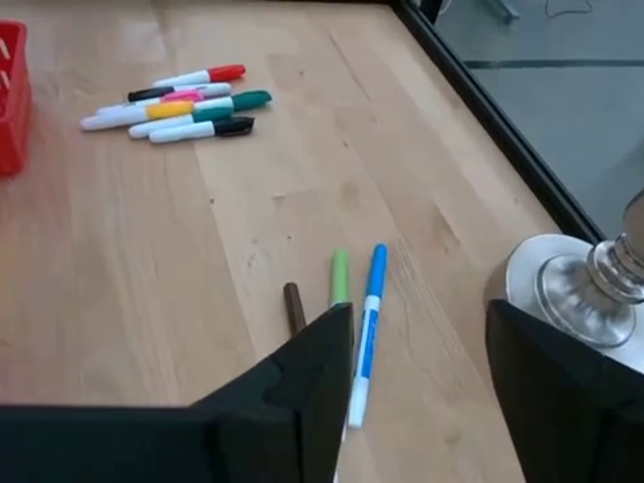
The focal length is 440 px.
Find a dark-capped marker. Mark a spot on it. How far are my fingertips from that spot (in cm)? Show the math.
Where the fingertips would meet: at (417, 317), depth ≈ 10.9 cm
Dark-capped marker: at (230, 126), depth ≈ 37.5 cm
Forward = object depth - fingertip depth = 37.5 - 10.9 = 26.6 cm
Right of the fingertips ≈ -13.6 cm
Down from the fingertips ≈ -12.0 cm
Total distance = √(forward² + right² + down²) = √(26.6² + (-13.6)² + (-12.0)²) = 32.2 cm
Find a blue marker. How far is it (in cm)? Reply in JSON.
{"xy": [379, 256], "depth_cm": 33.1}
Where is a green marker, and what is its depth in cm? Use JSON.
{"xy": [337, 287], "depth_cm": 31.0}
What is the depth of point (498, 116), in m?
0.476
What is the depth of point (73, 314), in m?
0.262
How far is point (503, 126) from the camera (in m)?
0.465
